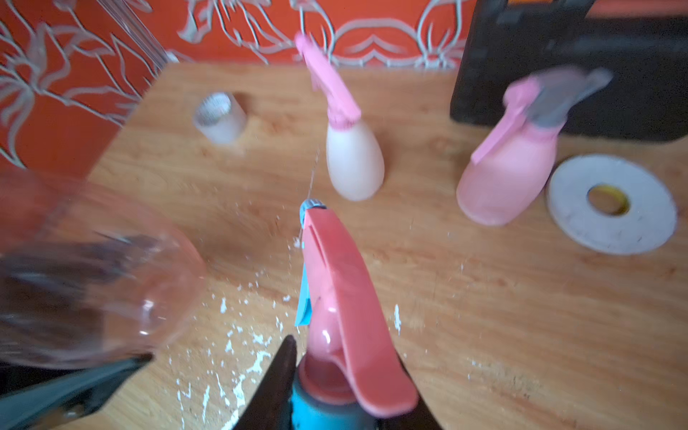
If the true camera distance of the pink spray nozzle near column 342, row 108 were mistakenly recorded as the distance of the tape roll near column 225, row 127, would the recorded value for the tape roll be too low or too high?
Too low.
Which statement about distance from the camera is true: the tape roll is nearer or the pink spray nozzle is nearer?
The pink spray nozzle is nearer.
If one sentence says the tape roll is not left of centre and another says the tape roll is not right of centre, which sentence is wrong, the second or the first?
The first.
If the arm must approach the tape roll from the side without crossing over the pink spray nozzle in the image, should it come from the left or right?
Left.
